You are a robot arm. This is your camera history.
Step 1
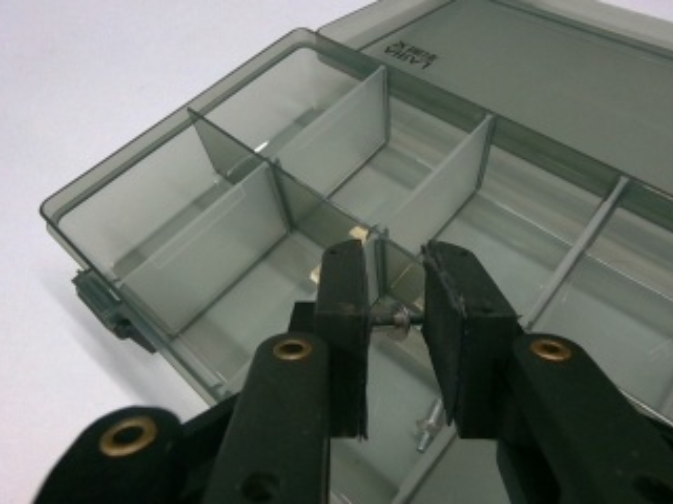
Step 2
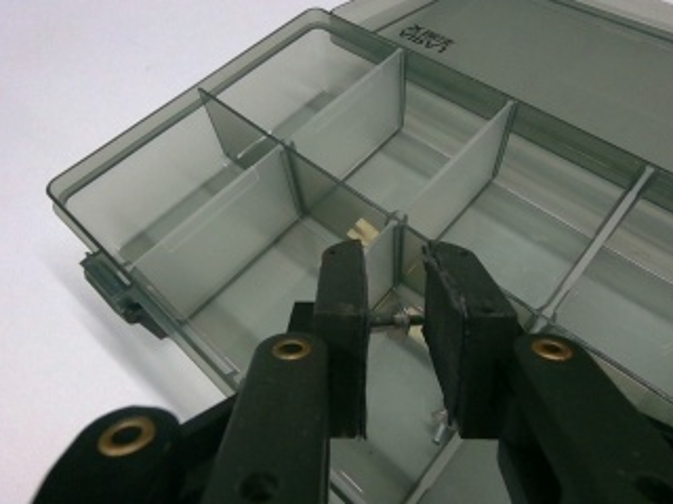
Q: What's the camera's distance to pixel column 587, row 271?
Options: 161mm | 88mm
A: 161mm
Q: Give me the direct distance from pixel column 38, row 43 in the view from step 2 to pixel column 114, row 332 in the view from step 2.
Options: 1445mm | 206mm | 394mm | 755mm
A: 206mm
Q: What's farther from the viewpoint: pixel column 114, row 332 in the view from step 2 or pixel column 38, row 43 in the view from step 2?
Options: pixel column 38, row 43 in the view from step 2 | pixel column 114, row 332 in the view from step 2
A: pixel column 38, row 43 in the view from step 2
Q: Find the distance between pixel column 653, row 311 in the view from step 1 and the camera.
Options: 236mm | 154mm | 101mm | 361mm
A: 154mm
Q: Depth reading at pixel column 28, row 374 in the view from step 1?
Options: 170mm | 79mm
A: 170mm
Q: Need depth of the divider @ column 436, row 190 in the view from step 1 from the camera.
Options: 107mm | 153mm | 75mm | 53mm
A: 153mm
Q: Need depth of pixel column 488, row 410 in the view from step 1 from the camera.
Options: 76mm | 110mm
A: 76mm
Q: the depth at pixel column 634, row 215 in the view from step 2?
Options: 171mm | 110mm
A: 171mm
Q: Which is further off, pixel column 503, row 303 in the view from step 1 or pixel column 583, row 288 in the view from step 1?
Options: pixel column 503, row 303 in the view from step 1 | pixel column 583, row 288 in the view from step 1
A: pixel column 583, row 288 in the view from step 1
